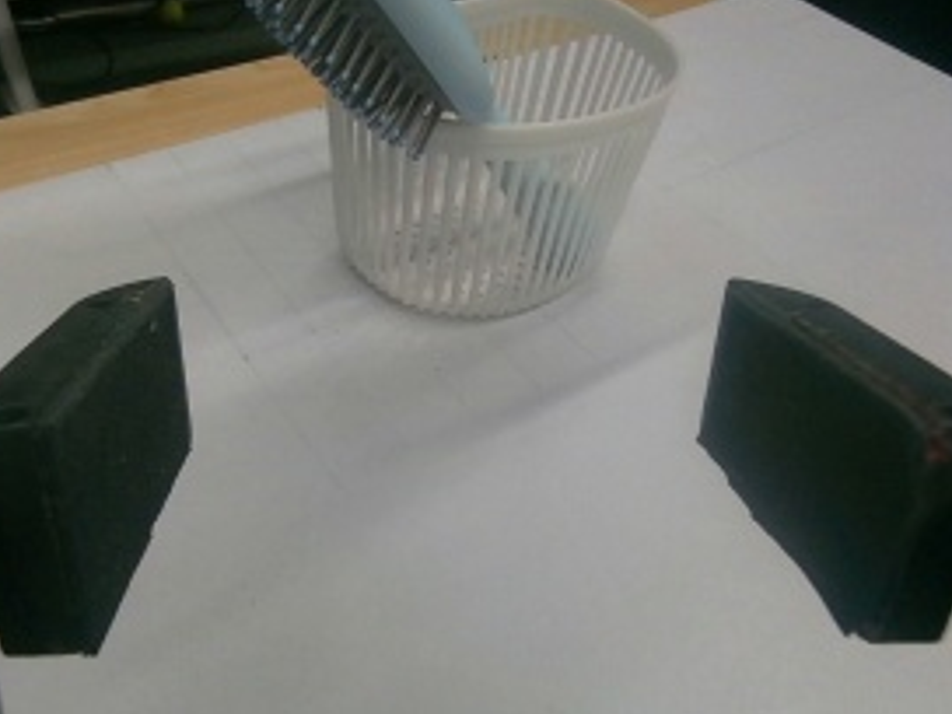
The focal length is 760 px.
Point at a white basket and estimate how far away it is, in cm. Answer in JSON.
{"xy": [477, 222], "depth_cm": 27.7}
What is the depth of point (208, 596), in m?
0.231
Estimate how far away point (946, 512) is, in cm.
7.4
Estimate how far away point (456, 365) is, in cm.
30.3
